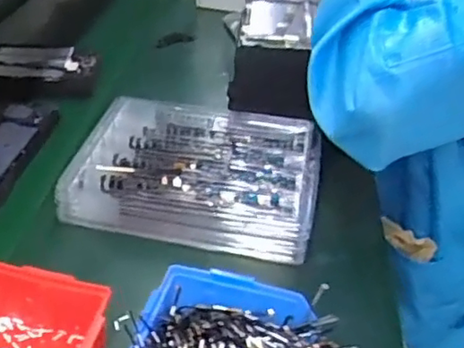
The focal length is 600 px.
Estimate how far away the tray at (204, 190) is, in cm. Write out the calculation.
Edges: (67, 165), (317, 206)
Real span ≈ 30.5 cm
Span in pixels = √((317 − 67)² + (206 − 165)²) = 253 px
Distance from the camera = focal length × real span / span in pixels = 600 × 30.5 / 253 = 72.3 cm
